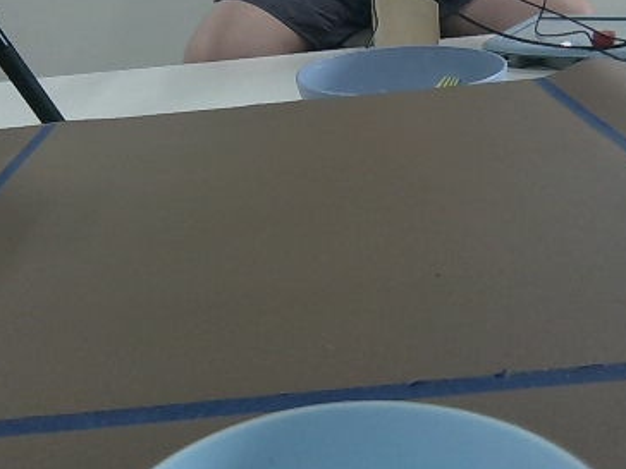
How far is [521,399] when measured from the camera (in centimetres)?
27.8

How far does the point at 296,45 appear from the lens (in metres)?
1.413

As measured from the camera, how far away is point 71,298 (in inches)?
14.55

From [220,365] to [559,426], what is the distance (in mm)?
124

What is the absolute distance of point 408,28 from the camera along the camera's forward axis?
47.63 inches

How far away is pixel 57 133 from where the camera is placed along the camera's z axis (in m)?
0.619

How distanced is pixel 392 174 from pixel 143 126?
0.230 m

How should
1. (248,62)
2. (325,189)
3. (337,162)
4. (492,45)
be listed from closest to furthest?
(325,189) → (337,162) → (492,45) → (248,62)

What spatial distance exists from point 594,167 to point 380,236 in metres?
0.145

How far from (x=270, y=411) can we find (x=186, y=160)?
0.930 feet

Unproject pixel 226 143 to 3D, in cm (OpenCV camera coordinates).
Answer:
(-6.1, -6.4, 56.1)

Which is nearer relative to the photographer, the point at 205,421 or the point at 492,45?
the point at 205,421

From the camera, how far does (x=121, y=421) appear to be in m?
0.284

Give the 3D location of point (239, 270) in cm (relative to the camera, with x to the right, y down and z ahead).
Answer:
(-3.5, 1.7, 38.1)

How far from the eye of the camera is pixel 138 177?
0.509 meters

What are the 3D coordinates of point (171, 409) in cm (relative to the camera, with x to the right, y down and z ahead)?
(-5.0, 6.2, 28.7)

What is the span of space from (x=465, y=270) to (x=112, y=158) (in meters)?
0.288

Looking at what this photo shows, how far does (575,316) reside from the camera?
0.320 metres

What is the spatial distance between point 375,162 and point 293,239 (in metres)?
0.115

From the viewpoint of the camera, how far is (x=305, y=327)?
0.330m

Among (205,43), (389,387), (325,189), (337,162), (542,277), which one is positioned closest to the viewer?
(389,387)

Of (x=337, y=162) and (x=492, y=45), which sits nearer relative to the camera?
(x=337, y=162)

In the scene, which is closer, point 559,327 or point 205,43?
point 559,327
